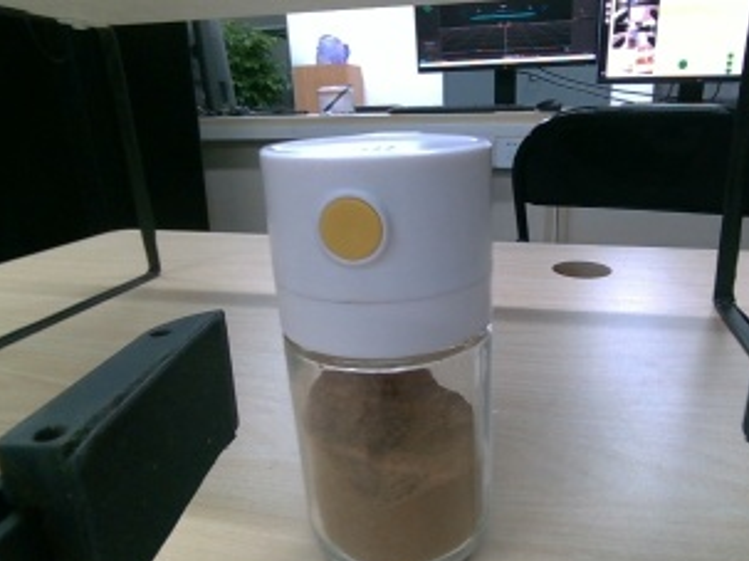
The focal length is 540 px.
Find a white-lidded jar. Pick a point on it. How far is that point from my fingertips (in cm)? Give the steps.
Where the fingertips would meet: at (481, 326), depth ≈ 11.2 cm
White-lidded jar: at (376, 196), depth ≈ 11.6 cm
Ahead = object depth − fingertip depth = 11.6 − 11.2 = 0.4 cm
Right of the fingertips ≈ -2.2 cm
Down from the fingertips ≈ -2.8 cm
Straight-line distance = √(ahead² + right² + down²) = √(0.4² + (-2.2)² + (-2.8)²) = 3.6 cm
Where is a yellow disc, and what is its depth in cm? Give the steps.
Location: (349, 218)
Edges: (351, 198), (351, 260)
Size in the image = 260 − 198 = 62 px
Actual size ≈ 1.4 cm
Distance from the camera = focal length × actual size ÷ size in the image = 540 × 1.4 ÷ 62 = 12.2 cm
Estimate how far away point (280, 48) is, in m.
4.63
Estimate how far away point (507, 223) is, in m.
1.57
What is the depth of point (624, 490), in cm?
20.3
